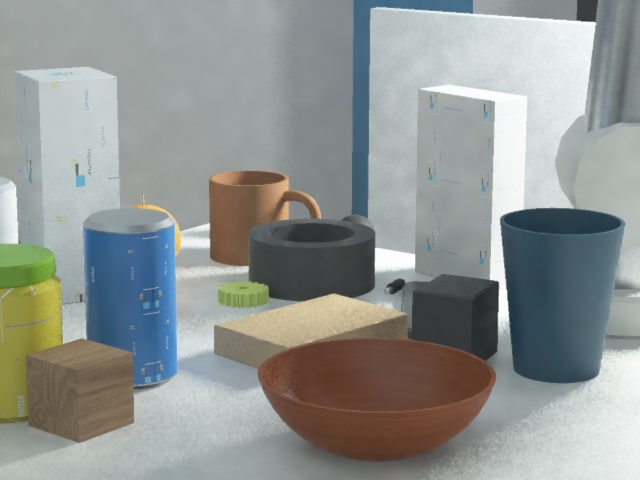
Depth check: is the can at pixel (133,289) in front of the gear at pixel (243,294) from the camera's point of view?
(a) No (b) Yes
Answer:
b
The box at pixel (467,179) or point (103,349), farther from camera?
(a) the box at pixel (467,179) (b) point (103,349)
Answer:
a
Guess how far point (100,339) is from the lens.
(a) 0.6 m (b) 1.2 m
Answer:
b
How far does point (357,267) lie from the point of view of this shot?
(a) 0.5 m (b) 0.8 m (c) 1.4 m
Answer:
c
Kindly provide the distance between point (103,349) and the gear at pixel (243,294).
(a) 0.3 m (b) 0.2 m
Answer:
a
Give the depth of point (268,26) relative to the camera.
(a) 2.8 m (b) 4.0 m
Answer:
b
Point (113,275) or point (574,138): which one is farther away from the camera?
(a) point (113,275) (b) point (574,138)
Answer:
b
